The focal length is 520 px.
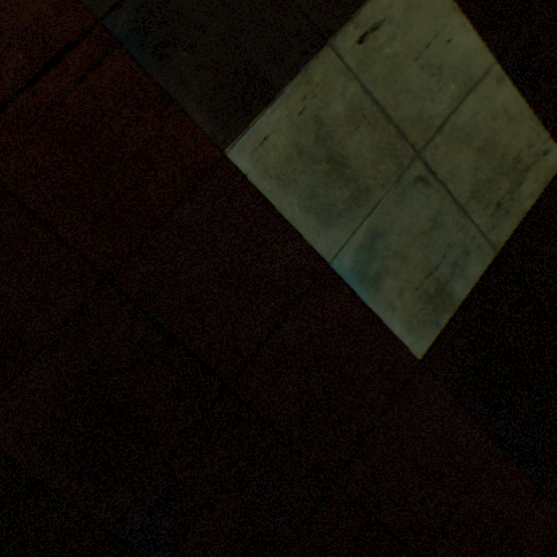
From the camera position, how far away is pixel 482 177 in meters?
5.78

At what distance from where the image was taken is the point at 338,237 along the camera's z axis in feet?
16.8

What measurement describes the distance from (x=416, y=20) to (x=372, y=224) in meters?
2.16

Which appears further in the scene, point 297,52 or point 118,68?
point 297,52

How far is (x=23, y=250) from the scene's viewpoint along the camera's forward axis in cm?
389

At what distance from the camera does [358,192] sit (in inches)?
202

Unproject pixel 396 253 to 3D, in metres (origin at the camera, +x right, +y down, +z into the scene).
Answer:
(1.19, -0.29, 5.43)

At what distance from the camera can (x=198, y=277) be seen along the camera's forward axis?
4.55 metres

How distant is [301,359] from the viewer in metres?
5.11

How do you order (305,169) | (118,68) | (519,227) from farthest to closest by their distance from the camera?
1. (519,227)
2. (305,169)
3. (118,68)

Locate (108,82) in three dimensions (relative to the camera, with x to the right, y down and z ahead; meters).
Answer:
(-1.40, -1.62, 3.97)

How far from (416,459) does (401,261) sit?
6.87ft

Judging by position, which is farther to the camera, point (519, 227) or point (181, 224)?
point (519, 227)

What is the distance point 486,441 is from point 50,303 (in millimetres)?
4924

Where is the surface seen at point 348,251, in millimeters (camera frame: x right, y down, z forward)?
(673, -288, 5178)

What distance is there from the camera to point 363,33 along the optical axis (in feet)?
16.1

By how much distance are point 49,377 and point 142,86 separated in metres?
2.51

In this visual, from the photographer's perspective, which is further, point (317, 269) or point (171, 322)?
point (317, 269)

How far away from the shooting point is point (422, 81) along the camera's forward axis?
5.29 m

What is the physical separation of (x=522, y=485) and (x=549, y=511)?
0.58 meters

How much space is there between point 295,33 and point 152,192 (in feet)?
6.66

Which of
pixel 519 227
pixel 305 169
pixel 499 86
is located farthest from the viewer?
pixel 519 227

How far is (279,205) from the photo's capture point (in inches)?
188
